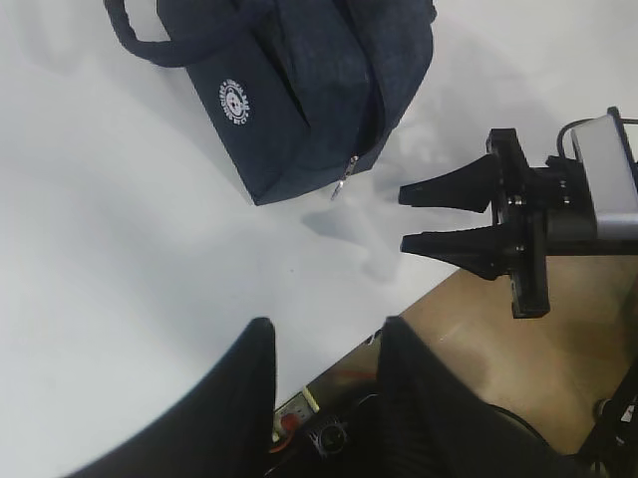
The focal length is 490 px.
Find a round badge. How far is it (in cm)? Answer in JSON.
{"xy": [233, 100], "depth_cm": 36.6}
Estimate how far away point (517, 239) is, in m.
0.285
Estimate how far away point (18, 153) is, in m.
0.402
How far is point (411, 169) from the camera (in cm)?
49.0
